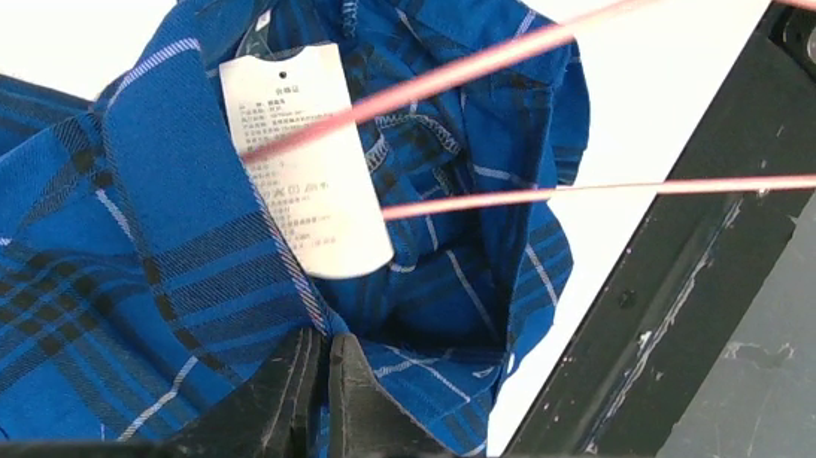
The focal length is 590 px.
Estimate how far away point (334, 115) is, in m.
0.224
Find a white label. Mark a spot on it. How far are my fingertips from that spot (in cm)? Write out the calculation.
Where the fingertips would meet: pixel (329, 340), depth ≈ 15.0 cm
White label: pixel (305, 160), depth ≈ 21.8 cm
Forward = object depth - fingertip depth = 21.8 - 15.0 = 6.8 cm
Right of the fingertips ≈ -1.1 cm
Down from the fingertips ≈ -5.9 cm
Total distance = √(forward² + right² + down²) = √(6.8² + (-1.1)² + (-5.9)²) = 9.1 cm
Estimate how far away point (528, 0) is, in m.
0.336
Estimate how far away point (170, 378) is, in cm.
25.8
